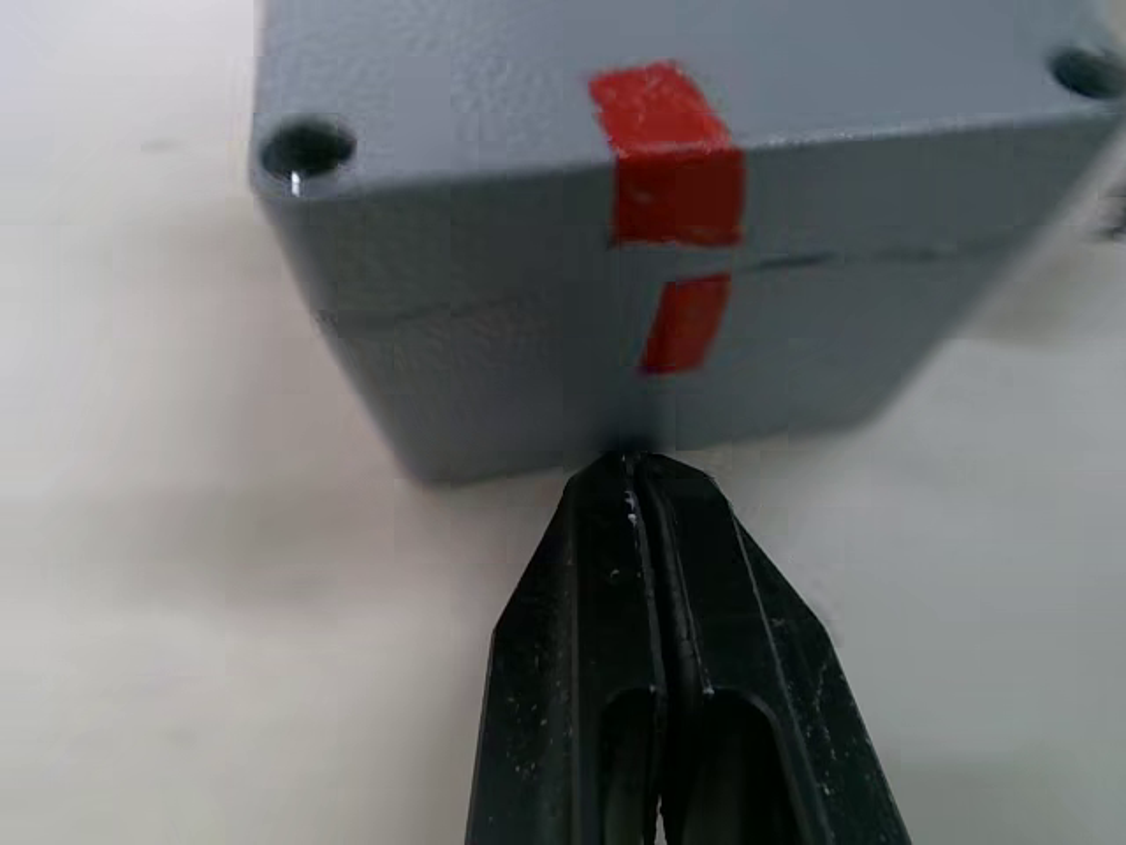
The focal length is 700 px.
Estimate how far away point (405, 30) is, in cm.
6.1
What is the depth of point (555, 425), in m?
0.085
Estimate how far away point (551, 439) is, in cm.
8.8
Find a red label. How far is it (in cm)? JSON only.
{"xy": [678, 175], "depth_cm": 5.7}
